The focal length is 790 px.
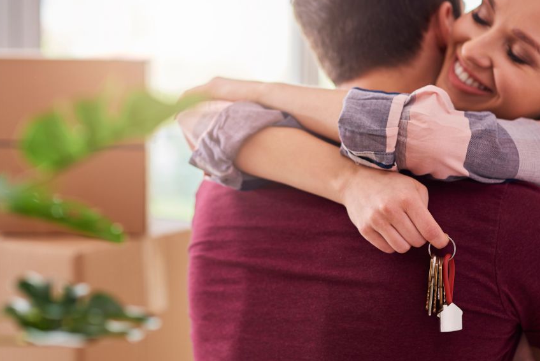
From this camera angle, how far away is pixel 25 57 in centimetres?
147

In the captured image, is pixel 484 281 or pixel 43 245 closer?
pixel 484 281

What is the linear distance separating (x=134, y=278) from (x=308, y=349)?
72 centimetres

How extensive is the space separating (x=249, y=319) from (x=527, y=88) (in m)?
0.44

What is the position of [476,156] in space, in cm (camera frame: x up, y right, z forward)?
(2, 20, 77)

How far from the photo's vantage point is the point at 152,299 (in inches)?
60.8

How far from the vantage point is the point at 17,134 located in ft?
4.80

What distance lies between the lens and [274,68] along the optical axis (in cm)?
280

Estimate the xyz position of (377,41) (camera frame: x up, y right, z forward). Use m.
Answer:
(0.18, 0.14, 1.01)

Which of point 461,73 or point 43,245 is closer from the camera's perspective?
point 461,73

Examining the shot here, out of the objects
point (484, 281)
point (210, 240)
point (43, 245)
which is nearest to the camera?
point (484, 281)

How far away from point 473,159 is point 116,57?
2.88 feet

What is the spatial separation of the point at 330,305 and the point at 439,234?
0.14 meters

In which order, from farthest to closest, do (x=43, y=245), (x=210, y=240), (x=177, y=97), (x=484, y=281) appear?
(x=43, y=245), (x=210, y=240), (x=484, y=281), (x=177, y=97)

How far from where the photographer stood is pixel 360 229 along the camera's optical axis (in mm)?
784

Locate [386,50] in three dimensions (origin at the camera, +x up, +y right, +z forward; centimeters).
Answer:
(17, 15, 102)

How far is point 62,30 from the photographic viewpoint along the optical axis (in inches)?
83.7

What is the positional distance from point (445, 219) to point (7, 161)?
959 millimetres

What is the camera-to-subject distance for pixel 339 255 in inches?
32.7

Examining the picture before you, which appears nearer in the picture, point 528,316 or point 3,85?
point 528,316

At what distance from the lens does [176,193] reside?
2809 millimetres

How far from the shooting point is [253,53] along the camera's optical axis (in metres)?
2.71

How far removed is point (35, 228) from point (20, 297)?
17 cm
